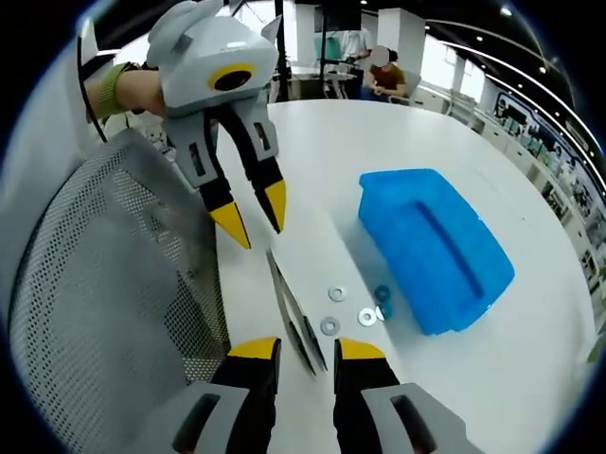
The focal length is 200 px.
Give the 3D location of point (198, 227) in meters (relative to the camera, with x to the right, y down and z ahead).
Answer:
(-0.123, -0.017, 0.206)

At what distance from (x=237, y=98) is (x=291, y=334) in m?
0.190

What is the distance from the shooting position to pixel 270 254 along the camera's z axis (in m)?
0.194

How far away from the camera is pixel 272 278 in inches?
7.05

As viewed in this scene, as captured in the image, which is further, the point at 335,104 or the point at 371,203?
the point at 335,104

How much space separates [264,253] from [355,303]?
0.098 m

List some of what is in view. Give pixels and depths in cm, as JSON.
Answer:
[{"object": "tweezers", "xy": [305, 321], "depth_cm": 15.3}]

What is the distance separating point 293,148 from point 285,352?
0.313 m

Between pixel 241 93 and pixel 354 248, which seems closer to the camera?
pixel 241 93

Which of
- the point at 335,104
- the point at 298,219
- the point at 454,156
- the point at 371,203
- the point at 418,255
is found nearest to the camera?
the point at 418,255

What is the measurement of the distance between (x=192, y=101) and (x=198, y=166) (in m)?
0.052

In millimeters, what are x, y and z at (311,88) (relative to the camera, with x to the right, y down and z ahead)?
(80, -2007, 2046)

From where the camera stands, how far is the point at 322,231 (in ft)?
0.697

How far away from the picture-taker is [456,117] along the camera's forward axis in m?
1.735

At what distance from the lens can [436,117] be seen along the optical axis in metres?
0.615

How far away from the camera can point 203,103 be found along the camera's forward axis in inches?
3.91

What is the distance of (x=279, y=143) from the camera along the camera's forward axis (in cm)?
34.1

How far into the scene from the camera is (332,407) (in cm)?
11.2
